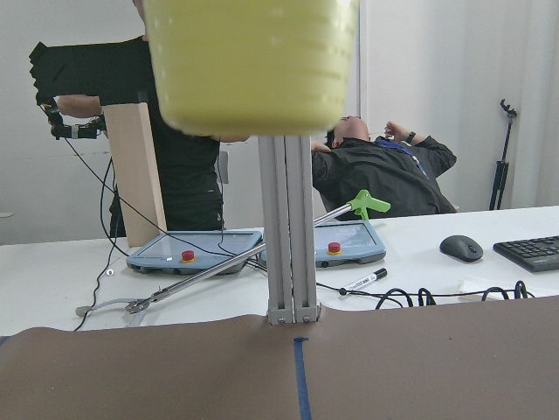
pixel (526, 12) depth (from camera): 2198 mm
depth reading for pixel (170, 250): 1029 mm
farther object (pixel (439, 15) | pixel (348, 319)): pixel (439, 15)
distance pixel (471, 281) to pixel (439, 15): 1968 mm
